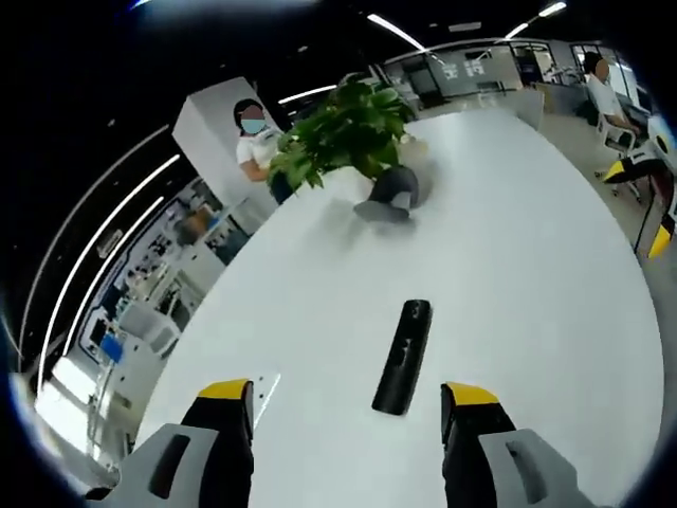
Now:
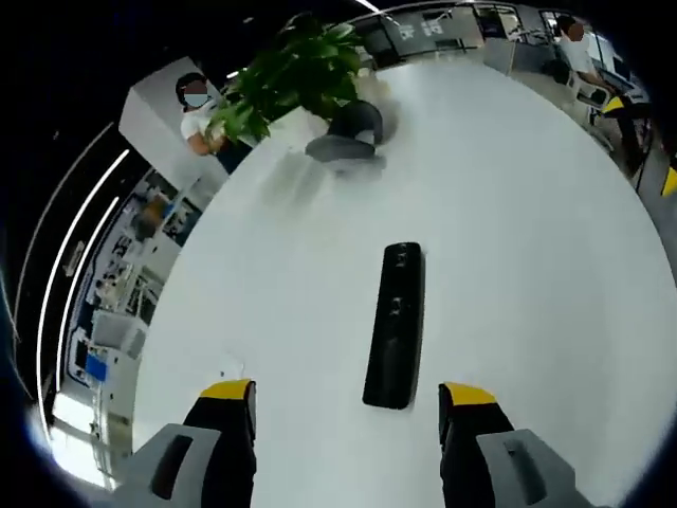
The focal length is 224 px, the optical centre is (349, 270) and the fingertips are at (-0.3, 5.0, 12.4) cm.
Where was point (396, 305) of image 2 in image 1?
[406, 344]
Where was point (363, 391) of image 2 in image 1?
[373, 399]
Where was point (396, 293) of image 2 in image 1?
[407, 335]
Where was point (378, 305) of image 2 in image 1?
[393, 342]
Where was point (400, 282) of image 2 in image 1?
[412, 328]
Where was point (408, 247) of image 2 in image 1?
[421, 303]
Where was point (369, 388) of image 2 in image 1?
[378, 398]
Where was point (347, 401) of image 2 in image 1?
[357, 408]
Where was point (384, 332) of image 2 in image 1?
[395, 360]
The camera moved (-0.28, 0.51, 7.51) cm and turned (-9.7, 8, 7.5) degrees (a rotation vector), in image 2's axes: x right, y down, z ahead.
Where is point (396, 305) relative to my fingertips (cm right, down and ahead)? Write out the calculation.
In image 1: (406, 344)
Lens distortion: too large to triangulate
Depth by eye ≈ 19.1 cm
Right of the camera = (x - centre x) * depth / focal length = (396 - 349) * 19.1 / 224 = 4.0 cm
Down from the camera = (y - centre y) * depth / focal length = (305 - 270) * 19.1 / 224 = 3.0 cm
Offset = (right, down, depth) - fingertips = (4.0, 3.0, 19.1) - (-0.3, 5.0, 12.4) = (4.3, -2.0, 6.7) cm
Would the fingertips close on that exact spot? no
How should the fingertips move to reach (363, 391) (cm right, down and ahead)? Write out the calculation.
In image 1: (373, 399)
Lens distortion: too large to triangulate
Depth by eye ≈ 16.9 cm
Right of the camera ≈ 1.2 cm
Down from the camera ≈ 10.1 cm
Offset = (right, down, depth) - fingertips = (1.2, 10.1, 16.9) - (-0.3, 5.0, 12.4) = (1.5, 5.1, 4.5) cm
Would the fingertips close on that exact spot? no
